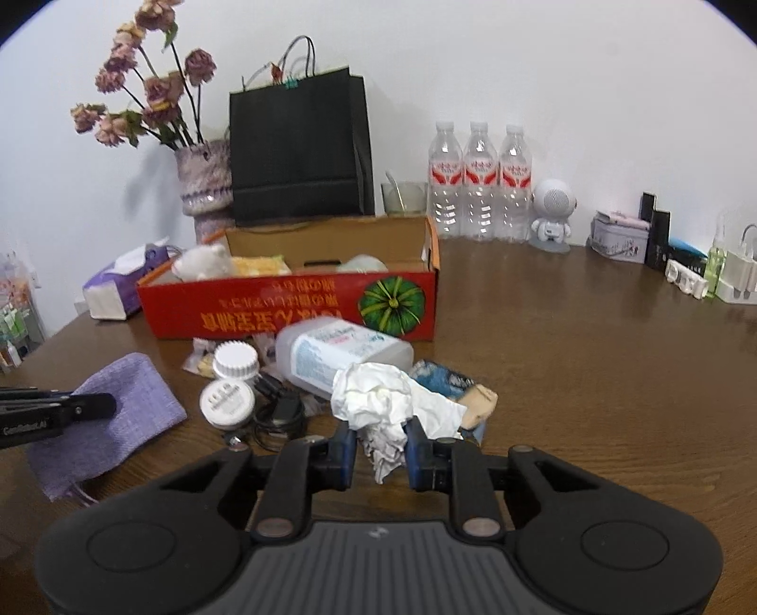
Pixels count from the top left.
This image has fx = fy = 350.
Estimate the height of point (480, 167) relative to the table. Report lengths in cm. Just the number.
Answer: 14.1
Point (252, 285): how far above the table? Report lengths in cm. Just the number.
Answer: 6.3
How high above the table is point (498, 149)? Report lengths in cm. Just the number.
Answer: 17.5
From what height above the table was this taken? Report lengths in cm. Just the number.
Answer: 17.2
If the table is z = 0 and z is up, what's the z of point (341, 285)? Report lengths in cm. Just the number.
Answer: 5.9
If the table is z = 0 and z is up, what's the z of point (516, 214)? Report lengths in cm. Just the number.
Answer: 5.5
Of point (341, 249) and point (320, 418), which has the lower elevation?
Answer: point (320, 418)
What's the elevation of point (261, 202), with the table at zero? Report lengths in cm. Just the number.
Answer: 9.6
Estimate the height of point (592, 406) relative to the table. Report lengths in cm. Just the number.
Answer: 0.0
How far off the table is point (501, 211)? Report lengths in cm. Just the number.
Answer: 5.9
